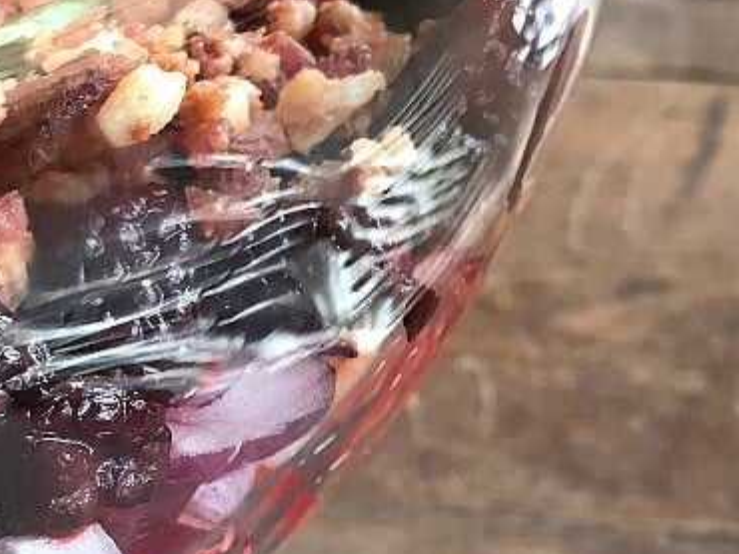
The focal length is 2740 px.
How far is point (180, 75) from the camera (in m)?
0.209
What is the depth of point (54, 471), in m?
0.214
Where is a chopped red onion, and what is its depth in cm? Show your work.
Location: (248, 417)
Endpoints: (170, 461), (334, 373)
Apparent size = √((334 − 170)² + (461 − 373)²) = 186 px
Real size ≈ 1.6 cm
Depth = focal length × real size / apparent size = 2740 × 1.6 / 186 = 23.6 cm
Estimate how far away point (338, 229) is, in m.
0.229
